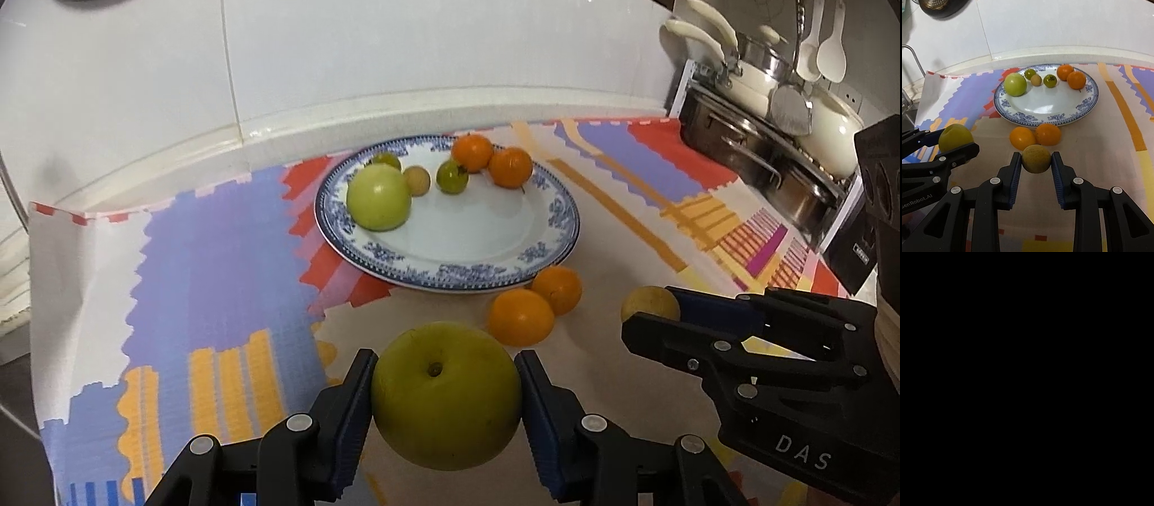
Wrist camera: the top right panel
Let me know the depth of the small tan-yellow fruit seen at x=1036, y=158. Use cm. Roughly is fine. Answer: 11
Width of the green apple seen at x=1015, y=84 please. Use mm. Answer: 49
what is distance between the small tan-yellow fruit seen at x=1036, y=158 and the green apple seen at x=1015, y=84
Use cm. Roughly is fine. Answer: 18
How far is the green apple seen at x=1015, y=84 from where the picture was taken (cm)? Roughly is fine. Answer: 26
